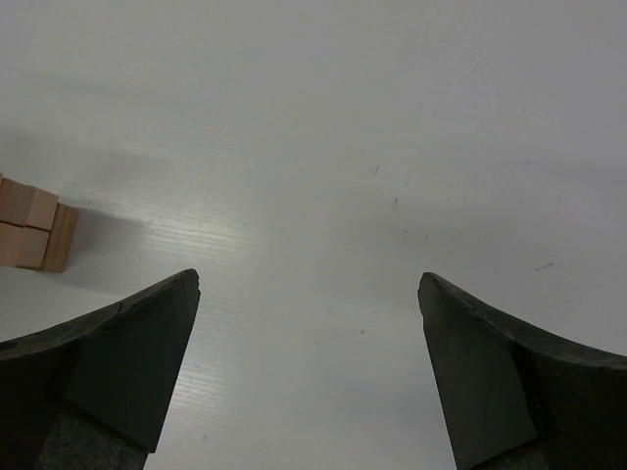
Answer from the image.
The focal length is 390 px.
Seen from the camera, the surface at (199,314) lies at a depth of 0.340 m.
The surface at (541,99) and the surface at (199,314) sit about 0.389 m from each other.
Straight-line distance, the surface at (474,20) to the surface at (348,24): 0.131 m.
